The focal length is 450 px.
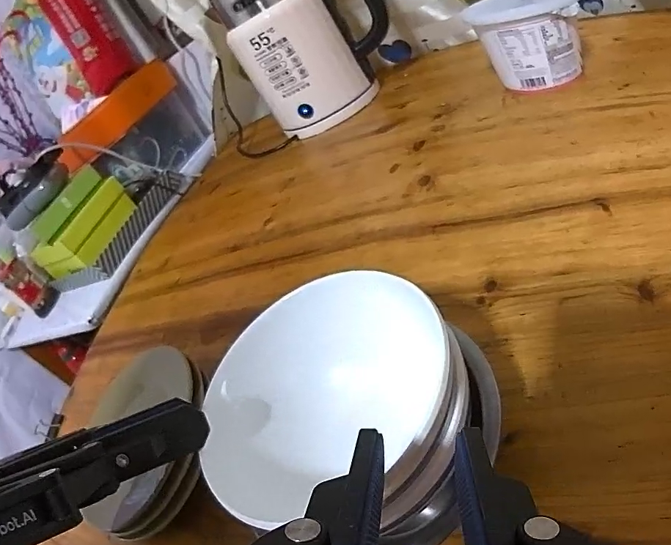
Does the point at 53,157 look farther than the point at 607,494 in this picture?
Yes

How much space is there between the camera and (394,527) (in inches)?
5.26

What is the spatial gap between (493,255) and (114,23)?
34.98 inches

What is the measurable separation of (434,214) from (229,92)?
0.570m

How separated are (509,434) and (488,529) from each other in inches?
5.01

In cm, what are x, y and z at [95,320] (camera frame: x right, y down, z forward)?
(-37.1, 6.2, 62.0)

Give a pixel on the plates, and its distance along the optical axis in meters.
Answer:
(149,392), 0.319 meters

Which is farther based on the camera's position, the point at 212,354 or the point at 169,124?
the point at 169,124

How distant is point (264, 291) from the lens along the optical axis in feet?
1.226

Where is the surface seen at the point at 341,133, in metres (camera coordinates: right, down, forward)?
(0.003, -0.168, 0.528)

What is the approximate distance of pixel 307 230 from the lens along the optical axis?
40.5 cm

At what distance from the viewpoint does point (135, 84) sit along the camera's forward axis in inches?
29.05

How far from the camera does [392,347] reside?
0.553 ft

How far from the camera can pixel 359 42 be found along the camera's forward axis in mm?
531

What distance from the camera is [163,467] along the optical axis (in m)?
0.245

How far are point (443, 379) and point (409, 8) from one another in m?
0.593

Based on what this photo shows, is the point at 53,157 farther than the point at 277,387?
Yes

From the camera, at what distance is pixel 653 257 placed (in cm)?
20.1
